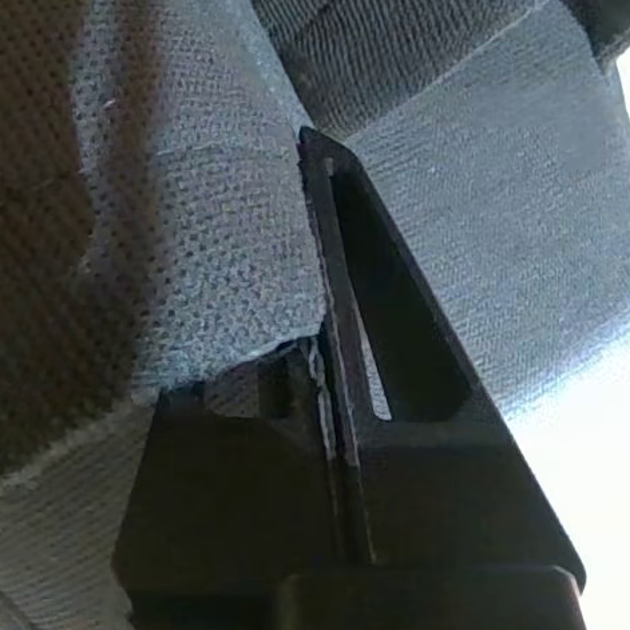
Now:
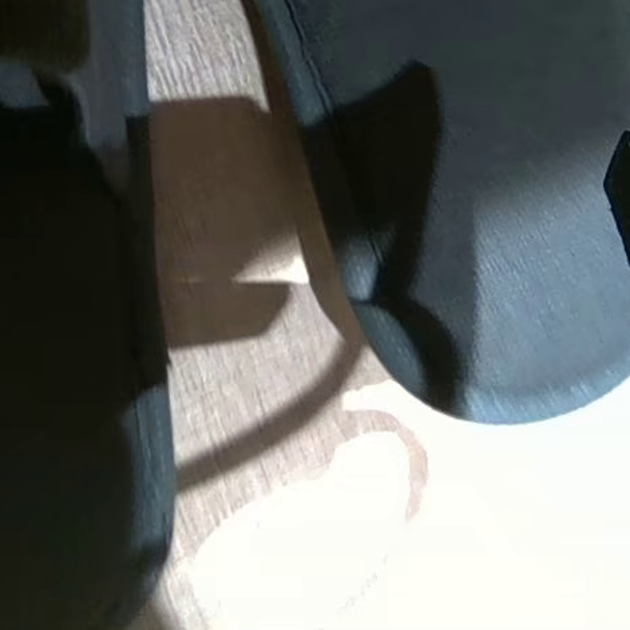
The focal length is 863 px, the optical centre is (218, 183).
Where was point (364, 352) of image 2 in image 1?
hidden
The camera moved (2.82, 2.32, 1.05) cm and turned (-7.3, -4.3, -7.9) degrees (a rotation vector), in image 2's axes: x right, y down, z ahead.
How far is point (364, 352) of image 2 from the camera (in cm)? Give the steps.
Same point in image 1: hidden, so can't triangulate
Depth: about 20.4 cm
